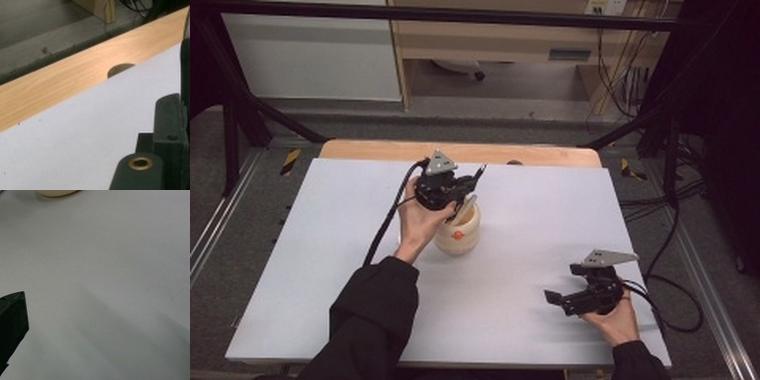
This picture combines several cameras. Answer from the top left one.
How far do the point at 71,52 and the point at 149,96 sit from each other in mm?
1253

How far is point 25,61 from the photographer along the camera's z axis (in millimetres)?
1525

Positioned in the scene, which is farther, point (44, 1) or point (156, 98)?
point (44, 1)

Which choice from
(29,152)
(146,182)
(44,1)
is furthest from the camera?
(44,1)

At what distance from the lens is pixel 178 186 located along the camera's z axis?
7.3cm

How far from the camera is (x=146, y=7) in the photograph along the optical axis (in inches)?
70.90

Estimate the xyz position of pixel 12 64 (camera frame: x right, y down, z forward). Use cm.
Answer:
(-37.7, -14.5, 151.7)

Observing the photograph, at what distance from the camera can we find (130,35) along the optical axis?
464mm

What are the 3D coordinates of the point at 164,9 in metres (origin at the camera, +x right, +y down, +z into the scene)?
(0.345, -0.429, 1.423)

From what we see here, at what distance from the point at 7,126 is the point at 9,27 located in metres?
1.538

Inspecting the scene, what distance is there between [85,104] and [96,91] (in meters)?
0.023

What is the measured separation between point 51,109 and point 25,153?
0.189ft

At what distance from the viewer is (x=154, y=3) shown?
1447 millimetres

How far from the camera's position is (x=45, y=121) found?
0.317 metres

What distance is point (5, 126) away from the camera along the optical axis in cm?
34.9

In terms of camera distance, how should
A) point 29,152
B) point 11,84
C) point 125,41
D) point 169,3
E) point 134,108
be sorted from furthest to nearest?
point 169,3
point 125,41
point 11,84
point 134,108
point 29,152

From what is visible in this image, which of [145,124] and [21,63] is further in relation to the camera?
[21,63]

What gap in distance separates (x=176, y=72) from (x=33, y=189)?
0.208 metres

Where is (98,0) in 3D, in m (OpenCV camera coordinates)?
(0.030, -0.538, 1.702)

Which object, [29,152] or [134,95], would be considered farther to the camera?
[134,95]

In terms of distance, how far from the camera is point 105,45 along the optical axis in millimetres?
448

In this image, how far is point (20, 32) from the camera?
1734 millimetres
